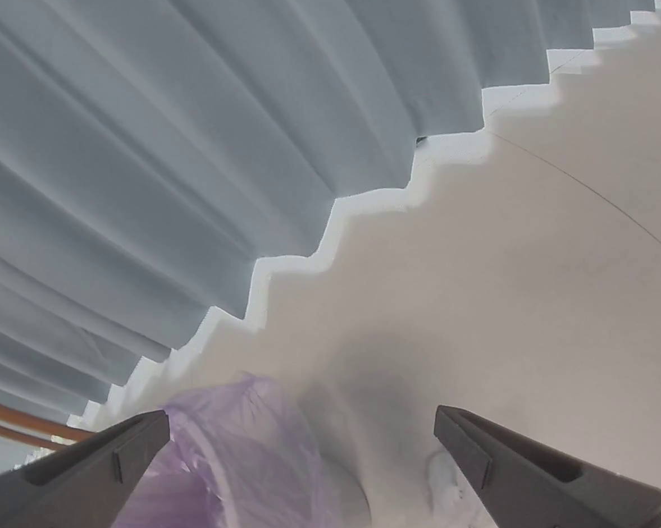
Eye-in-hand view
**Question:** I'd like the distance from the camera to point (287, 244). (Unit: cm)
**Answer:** 53.5 cm from the camera.

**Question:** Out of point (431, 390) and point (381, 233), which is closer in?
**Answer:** Point (431, 390) is the nearer one.

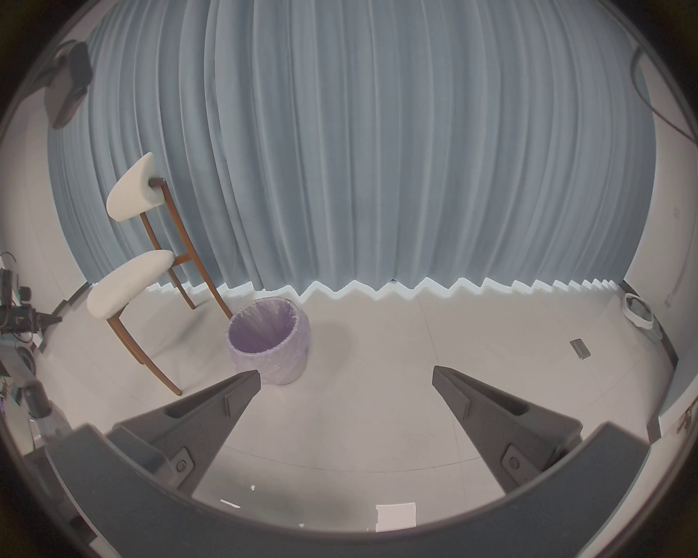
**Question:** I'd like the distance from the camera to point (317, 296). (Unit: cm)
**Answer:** 94.0 cm from the camera.

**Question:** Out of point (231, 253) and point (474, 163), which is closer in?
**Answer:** Point (474, 163) is the nearer one.

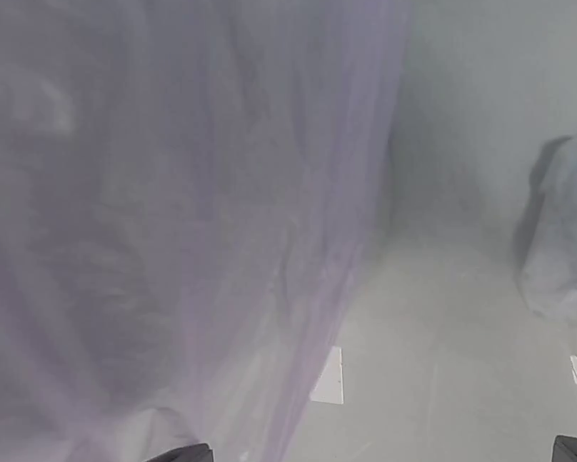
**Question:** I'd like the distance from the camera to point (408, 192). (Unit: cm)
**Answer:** 19.6 cm from the camera.

